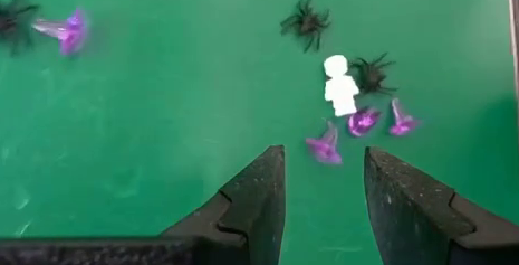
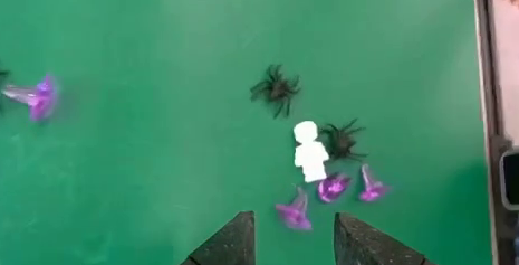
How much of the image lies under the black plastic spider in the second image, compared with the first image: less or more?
less

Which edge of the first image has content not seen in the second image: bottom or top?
bottom

